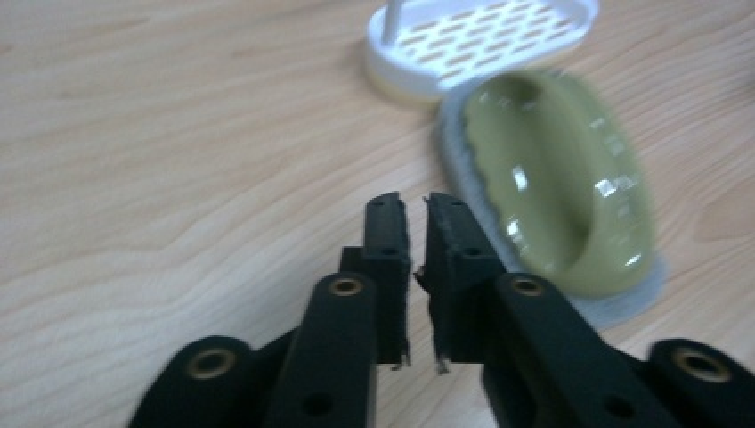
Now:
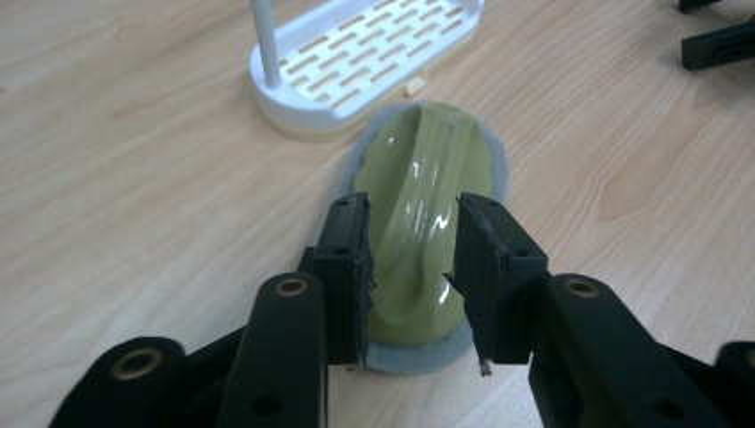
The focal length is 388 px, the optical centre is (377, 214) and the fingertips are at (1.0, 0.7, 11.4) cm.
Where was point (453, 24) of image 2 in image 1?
[558, 33]
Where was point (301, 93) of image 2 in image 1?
[409, 62]
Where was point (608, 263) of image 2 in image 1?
[704, 281]
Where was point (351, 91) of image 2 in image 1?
[454, 71]
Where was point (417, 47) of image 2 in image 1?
[521, 46]
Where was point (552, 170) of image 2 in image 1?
[648, 181]
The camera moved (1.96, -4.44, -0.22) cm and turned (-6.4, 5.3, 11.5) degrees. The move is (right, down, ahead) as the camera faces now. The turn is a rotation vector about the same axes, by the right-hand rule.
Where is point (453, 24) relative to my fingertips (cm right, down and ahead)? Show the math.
Match in image 1: (558, 33)
Lens distortion: small
Corrected for the turn = (558, 33) rotated by (6.4, -5.3, -11.5) degrees = (482, -46)
Parallax in y = -46 − 24 = -70 px
Pixels from centre = -46 − 214 = -260 px
Depth = (focal length × move down − pixels from centre × move ahead) ÷ parallax = (388 × (-4.44) − (-260) × (-0.22)) ÷ (-70) = (-1722.72 − 57.2) ÷ (-70) = -1779.92 ÷ (-70) = 25.4 cm
Right of the camera = (x − centre x) × depth ÷ focal length = (453 − 377) × 25.4 ÷ 388 = 5.0 cm
Down from the camera = (y − centre y) × depth ÷ focal length = (24 − 214) × 25.4 ÷ 388 = -12.4 cm
Offset = (right, down, depth) − fingertips = (5.0, -12.4, 25.4) − (1.0, 0.7, 11.4) = (4.0, -13.1, 14.0) cm
Is that point where the fingertips would close? no
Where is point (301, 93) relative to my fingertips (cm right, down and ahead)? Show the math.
Match in image 1: (409, 62)
Lens distortion: small
Corrected for the turn = (409, 62) rotated by (6.4, -5.3, -11.5) degrees = (337, 10)
Parallax in y = 10 − 93 = -83 px
Pixels from centre = 10 − 214 = -204 px
Depth = (focal length × move down − pixels from centre × move ahead) ÷ parallax = (388 × (-4.44) − (-204) × (-0.22)) ÷ (-83) = (-1722.72 − 44.88) ÷ (-83) = -1767.6 ÷ (-83) = 21.3 cm
Right of the camera = (x − centre x) × depth ÷ focal length = (301 − 377) × 21.3 ÷ 388 = -4.2 cm
Down from the camera = (y − centre y) × depth ÷ focal length = (93 − 214) × 21.3 ÷ 388 = -6.6 cm
Offset = (right, down, depth) − fingertips = (-4.2, -6.6, 21.3) − (1.0, 0.7, 11.4) = (-5.2, -7.3, 9.9) cm
Is that point where the fingertips would close? no
